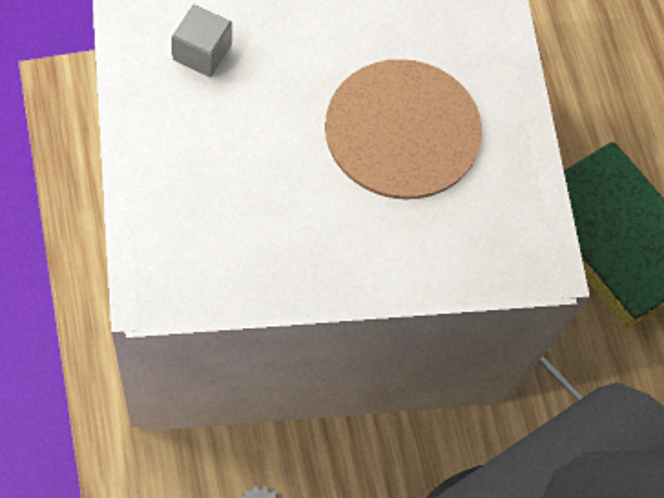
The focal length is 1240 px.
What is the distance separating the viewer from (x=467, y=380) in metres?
0.80

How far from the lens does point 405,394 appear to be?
81.1 cm

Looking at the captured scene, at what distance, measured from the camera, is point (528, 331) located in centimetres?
71.8

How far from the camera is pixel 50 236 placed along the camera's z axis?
87.4 centimetres

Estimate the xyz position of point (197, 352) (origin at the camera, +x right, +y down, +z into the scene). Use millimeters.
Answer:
(-75, 58, 689)

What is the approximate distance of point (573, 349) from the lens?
877 mm

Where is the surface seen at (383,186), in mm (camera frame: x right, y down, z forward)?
(28, -34, 698)

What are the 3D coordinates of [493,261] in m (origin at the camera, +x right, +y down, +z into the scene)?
(0.087, 0.007, 0.691)

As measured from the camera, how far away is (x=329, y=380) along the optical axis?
2.504 feet

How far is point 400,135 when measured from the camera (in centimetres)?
71.3

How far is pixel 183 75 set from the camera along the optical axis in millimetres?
721

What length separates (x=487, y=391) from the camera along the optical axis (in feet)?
2.70
